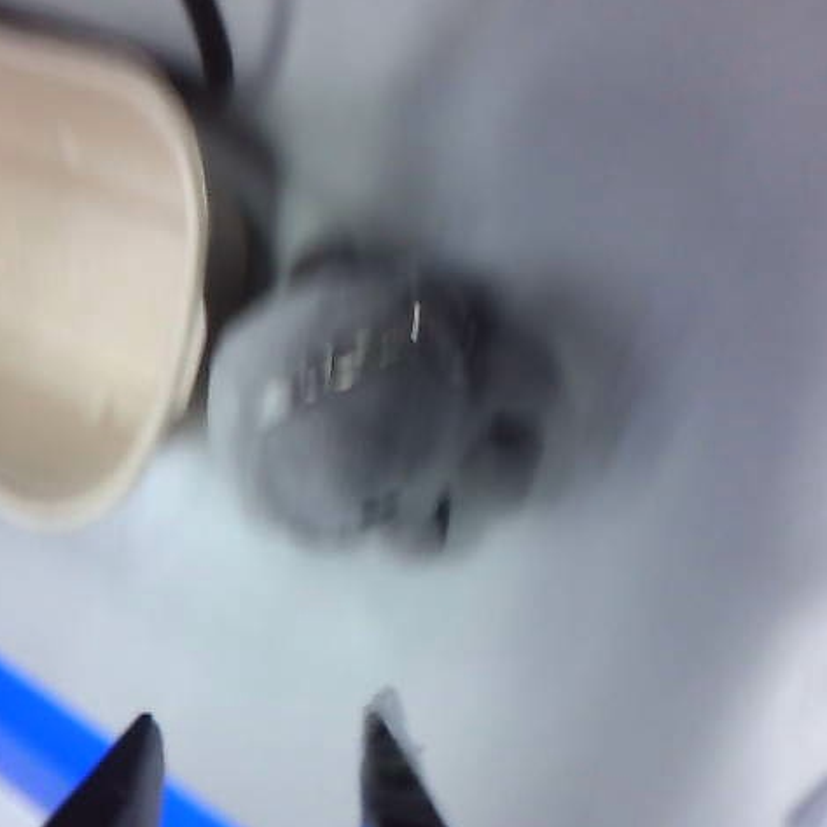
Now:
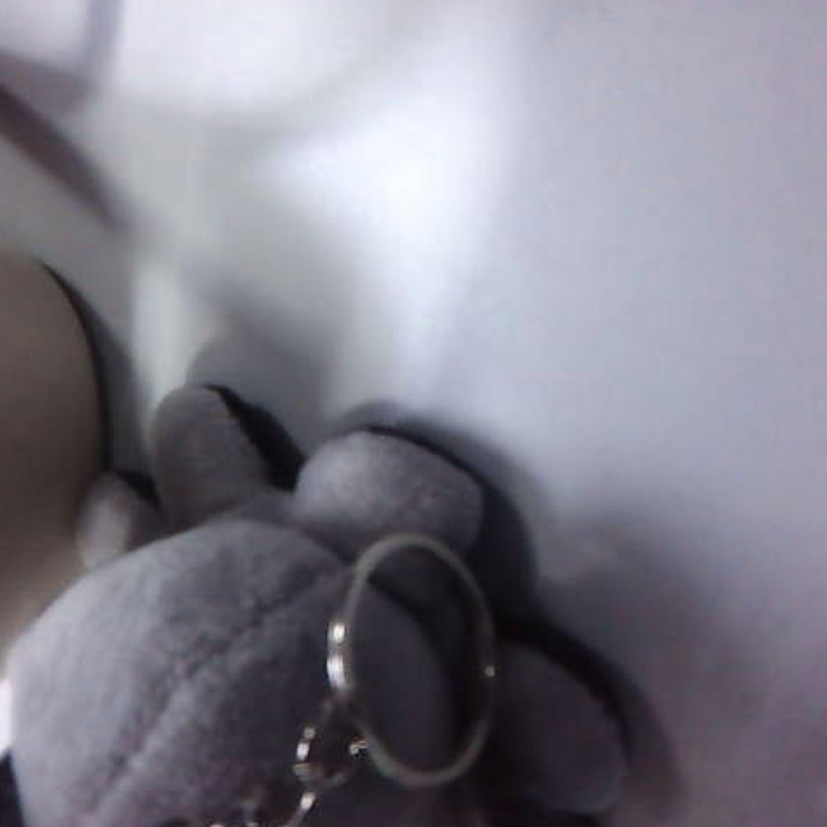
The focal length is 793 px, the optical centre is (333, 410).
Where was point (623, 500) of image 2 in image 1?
[536, 269]
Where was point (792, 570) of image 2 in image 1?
[608, 286]
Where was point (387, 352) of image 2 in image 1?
[421, 213]
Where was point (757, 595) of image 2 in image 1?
[594, 301]
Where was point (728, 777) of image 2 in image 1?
[585, 399]
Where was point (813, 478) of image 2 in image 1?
[615, 242]
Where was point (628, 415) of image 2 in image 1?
[539, 227]
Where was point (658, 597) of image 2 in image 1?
[552, 313]
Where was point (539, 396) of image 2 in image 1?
[498, 224]
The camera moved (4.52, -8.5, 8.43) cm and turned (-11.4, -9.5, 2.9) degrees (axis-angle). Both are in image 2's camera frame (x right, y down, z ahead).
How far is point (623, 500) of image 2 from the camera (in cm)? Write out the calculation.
Same point in image 1: (536, 269)
Lens distortion: small
Without the rotation = (536, 269) rotated by (11.4, 9.5, -2.9) degrees = (689, 68)
Parallax in y = 68 - 500 = -432 px
Pixels from centre = 68 - 410 = -342 px
Depth = (focal length * move down - pixels from centre * move ahead) / parallax = (793 * (-8.5) - (-342) * 8.43) / (-432) = (-6740.5 - (-2883.06)) / (-432) = -3857.44 / (-432) = 8.9 cm
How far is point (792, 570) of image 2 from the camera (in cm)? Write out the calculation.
Same point in image 1: (608, 286)
Lens distortion: small
Without the rotation = (608, 286) rotated by (11.4, 9.5, -2.9) degrees = (776, 80)
Parallax in y = 80 - 570 = -490 px
Pixels from centre = 80 - 410 = -330 px
Depth = (focal length * move down - pixels from centre * move ahead) / parallax = (793 * (-8.5) - (-330) * 8.43) / (-490) = (-6740.5 - (-2781.9)) / (-490) = -3958.6 / (-490) = 8.1 cm
